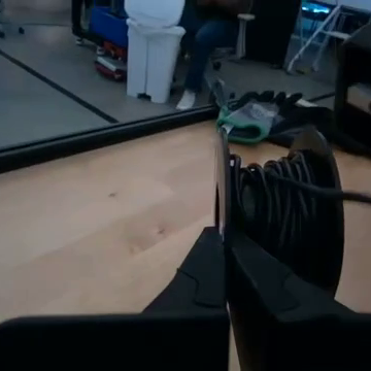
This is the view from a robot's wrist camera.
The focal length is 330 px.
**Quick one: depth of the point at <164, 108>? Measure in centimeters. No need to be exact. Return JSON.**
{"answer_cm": 282}

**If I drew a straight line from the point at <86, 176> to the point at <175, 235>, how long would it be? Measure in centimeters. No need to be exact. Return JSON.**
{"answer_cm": 12}

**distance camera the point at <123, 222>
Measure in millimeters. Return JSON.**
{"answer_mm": 310}

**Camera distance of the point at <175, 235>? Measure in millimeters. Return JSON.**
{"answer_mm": 307}

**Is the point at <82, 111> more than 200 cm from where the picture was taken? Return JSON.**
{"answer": true}

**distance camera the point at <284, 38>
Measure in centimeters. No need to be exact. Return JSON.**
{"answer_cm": 429}

